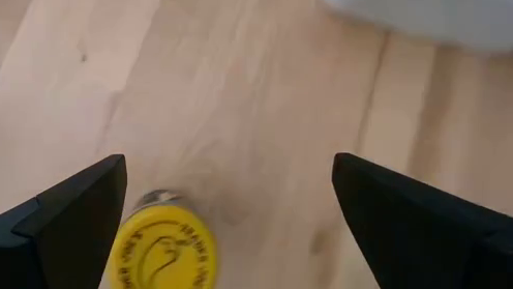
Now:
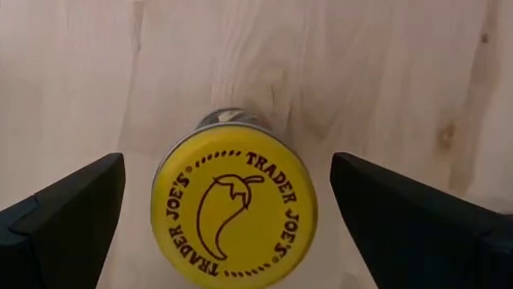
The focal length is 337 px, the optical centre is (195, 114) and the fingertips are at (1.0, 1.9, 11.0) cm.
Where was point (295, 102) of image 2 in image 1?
[218, 195]
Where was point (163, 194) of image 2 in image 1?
[122, 242]
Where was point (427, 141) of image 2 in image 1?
[306, 243]
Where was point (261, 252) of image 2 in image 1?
out of view
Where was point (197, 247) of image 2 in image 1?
[136, 284]
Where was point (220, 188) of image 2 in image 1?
[161, 245]
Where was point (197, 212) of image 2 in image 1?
[141, 260]
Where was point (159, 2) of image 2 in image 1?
[132, 97]
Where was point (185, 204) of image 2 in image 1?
[135, 252]
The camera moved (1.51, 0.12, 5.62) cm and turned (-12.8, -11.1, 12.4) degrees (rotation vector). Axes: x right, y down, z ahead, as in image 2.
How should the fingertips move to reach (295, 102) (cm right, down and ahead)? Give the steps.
In image 1: (218, 195)
Lens distortion: small
Without the rotation = (218, 195) rotated by (12.8, 11.1, -12.4) degrees = (293, 106)
Disparity in y = 106 − 102 = 4 px, too small to triangulate
Depth ≈ 19.3 cm
Right of the camera = (x − centre x) × depth ÷ focal length = (295 − 195) × 19.3 ÷ 337 = 5.7 cm
Down from the camera = (y − centre y) × depth ÷ focal length = (102 − 114) × 19.3 ÷ 337 = -0.7 cm
From the fingertips = (right, down, depth) − fingertips = (5.7, -0.7, 19.3) − (1.0, 1.9, 11.0) = (4.7, -2.6, 8.3) cm
Between the fingers? no
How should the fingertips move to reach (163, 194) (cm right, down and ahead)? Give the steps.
In image 1: (122, 242)
Lens distortion: small
Without the rotation = (122, 242) rotated by (12.8, 11.1, -12.4) degrees = (210, 165)
Disparity in x = 210 − 163 = 47 px
Pixels from centre = 210 − 195 = 15 px
Depth = (focal length × move right − pixels from centre × move ahead) ÷ disparity = (337 × 1.51 − 15 × 5.62) ÷ 47 = (508.87 − 84.3) ÷ 47 = 424.57 ÷ 47 = 9.0 cm
Right of the camera = (x − centre x) × depth ÷ focal length = (163 − 195) × 9.0 ÷ 337 = -0.9 cm
Down from the camera = (y − centre y) × depth ÷ focal length = (194 − 114) × 9.0 ÷ 337 = 2.1 cm
From the fingertips = (right, down, depth) − fingertips = (-0.9, 2.1, 9.0) − (1.0, 1.9, 11.0) = (-1.9, 0.2, -2.0) cm
Between the fingers? yes
